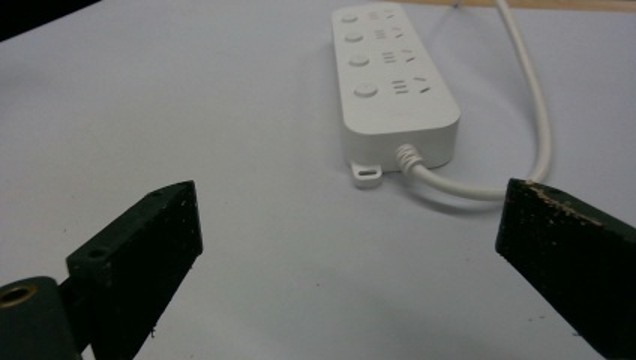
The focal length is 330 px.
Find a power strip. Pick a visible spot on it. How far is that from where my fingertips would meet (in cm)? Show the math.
Where the fingertips would meet: at (343, 205), depth: about 11.2 cm
Power strip: at (401, 108), depth: about 18.9 cm
Forward = object depth - fingertip depth = 18.9 - 11.2 = 7.7 cm
Right of the fingertips: about 4.0 cm
Down from the fingertips: about -5.0 cm
Distance = sqrt(forward^2 + right^2 + down^2) = sqrt(7.7^2 + 4.0^2 + (-5.0)^2) = 10.0 cm
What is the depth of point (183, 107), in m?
0.285
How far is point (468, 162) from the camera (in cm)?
19.6
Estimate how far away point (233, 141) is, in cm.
24.0
